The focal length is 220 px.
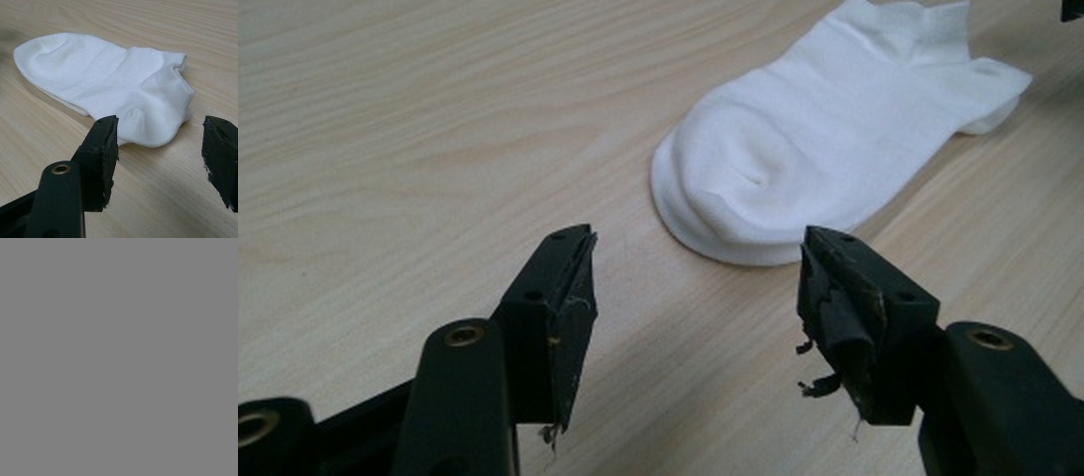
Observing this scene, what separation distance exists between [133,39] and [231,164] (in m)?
0.19

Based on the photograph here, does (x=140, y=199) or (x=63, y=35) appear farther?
(x=63, y=35)

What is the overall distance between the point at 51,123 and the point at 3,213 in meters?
0.12

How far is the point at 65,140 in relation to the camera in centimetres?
16.8

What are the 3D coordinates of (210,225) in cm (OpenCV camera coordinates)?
(5.0, 5.8, 11.2)

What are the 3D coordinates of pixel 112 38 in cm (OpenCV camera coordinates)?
(-0.6, -8.8, 23.6)

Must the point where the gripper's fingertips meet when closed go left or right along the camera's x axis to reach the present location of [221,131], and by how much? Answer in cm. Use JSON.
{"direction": "right", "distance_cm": 1.7}

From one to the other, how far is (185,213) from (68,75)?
0.15 metres

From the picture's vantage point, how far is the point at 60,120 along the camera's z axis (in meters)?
0.18

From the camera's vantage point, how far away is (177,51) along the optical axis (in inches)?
7.91

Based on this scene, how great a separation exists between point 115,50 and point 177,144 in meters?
0.11

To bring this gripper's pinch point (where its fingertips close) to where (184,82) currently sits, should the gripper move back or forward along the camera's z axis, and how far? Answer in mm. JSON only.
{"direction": "forward", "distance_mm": 27}

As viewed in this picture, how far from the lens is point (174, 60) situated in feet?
0.56

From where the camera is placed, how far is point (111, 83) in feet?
0.59

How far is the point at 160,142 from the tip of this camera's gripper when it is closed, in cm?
3.4

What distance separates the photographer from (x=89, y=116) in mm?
177

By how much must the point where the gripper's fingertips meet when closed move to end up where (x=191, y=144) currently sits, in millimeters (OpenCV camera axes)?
(28, 11, 32)

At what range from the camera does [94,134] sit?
0.274ft

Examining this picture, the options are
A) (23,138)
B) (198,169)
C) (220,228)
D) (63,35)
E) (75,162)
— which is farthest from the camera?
(63,35)

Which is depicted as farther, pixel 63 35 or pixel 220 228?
pixel 63 35

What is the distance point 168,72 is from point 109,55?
70 mm

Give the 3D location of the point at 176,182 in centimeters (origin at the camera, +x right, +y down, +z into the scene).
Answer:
(3.5, 3.9, 13.1)

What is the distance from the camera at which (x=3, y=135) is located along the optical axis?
0.18 metres

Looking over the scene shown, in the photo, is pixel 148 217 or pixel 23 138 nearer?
pixel 148 217

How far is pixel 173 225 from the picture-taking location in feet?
0.38

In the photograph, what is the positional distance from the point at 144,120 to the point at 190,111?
0.136 ft

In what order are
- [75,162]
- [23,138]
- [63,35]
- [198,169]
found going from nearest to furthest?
1. [75,162]
2. [198,169]
3. [23,138]
4. [63,35]
